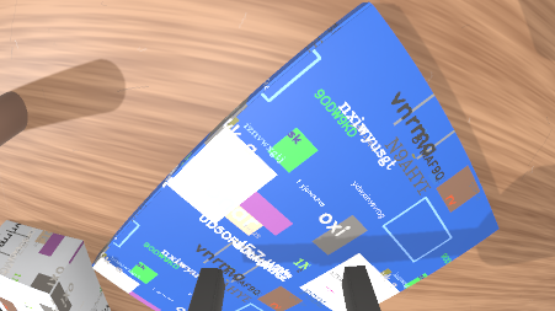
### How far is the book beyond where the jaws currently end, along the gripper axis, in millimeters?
15 millimeters

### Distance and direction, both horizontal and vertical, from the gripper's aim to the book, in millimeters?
right by 11 millimeters / up by 36 millimeters

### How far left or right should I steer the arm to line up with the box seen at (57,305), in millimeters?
left by 130 millimeters

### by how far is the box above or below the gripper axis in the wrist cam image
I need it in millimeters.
down by 20 millimeters

